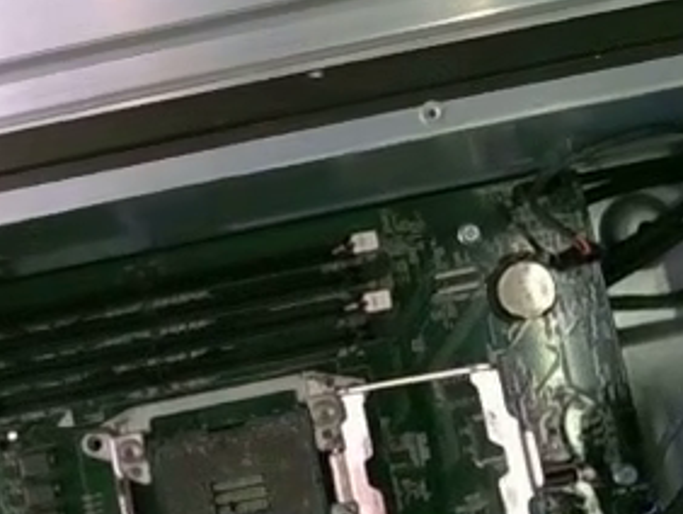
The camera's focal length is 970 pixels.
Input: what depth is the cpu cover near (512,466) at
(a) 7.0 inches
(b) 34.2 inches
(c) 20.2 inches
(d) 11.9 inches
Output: d
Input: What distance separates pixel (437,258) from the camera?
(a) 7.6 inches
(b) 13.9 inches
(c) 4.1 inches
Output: b
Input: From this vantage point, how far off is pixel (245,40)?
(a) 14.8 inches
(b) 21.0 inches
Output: a
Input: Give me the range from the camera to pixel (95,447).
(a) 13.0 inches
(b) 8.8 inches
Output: a
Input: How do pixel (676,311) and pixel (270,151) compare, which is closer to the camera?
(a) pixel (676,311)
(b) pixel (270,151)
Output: b
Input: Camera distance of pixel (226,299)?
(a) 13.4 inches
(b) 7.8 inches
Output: a
